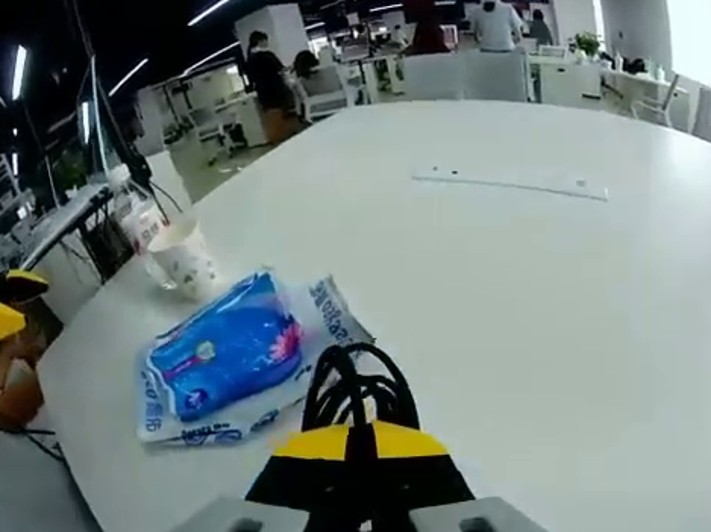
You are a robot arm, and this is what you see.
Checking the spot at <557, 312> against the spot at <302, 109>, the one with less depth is the spot at <557, 312>.
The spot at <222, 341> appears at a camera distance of 24.7 centimeters.
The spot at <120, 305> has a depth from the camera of 38.7 centimeters.
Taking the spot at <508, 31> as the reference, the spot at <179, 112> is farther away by 226.3 centimeters.
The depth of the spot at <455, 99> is 97.6 centimeters.
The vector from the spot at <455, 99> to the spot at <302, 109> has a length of 260.0 centimeters.
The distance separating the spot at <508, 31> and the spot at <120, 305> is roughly 297.7 centimeters.
